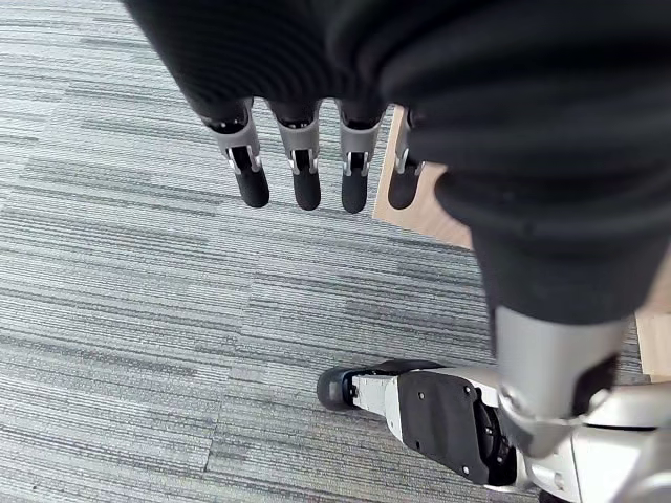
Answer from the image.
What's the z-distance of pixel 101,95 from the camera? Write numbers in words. six hundred thirty-nine millimetres
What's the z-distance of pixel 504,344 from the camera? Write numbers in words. seventy-four millimetres
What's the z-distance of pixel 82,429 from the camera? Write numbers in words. four hundred thirty-eight millimetres
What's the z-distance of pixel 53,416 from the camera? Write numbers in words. four hundred forty-two millimetres
